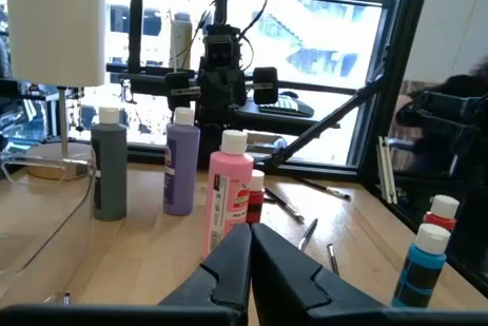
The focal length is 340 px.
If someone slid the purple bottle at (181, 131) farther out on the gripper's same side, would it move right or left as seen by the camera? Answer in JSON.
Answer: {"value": "left"}
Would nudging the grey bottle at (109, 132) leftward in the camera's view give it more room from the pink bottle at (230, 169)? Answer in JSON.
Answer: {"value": "yes"}
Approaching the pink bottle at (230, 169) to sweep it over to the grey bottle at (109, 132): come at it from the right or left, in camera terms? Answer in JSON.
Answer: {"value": "right"}
